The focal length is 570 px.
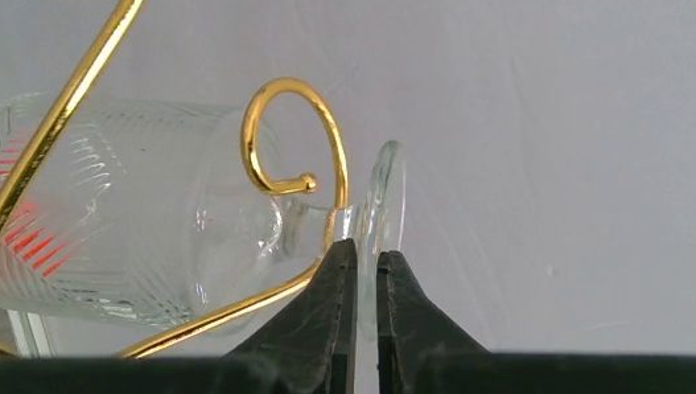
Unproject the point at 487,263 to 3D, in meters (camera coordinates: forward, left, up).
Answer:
(0.295, -0.073, -0.035)

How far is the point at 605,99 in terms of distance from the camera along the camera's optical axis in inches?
9.55

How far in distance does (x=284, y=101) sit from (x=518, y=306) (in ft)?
0.56

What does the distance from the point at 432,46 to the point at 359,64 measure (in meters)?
0.04

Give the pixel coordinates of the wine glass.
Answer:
(106,217)

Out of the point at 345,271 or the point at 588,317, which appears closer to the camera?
the point at 345,271

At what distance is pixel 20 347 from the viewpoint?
44.6cm

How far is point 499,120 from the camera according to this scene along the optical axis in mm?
268

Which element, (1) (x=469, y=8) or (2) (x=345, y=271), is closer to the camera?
(2) (x=345, y=271)

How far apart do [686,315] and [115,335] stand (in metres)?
0.37

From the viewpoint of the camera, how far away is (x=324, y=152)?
12.63 inches

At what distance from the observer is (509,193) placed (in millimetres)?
277

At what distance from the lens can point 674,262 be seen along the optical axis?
25.0 cm

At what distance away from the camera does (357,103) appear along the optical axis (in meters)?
0.30

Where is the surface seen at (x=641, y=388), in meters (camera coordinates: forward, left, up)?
(0.032, -0.017, -0.011)

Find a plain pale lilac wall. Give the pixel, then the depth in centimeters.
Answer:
(674, 64), 22.6 centimeters

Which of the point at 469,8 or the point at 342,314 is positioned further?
the point at 469,8

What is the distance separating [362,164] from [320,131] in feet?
0.10

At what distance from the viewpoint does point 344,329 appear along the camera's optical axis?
8.7cm
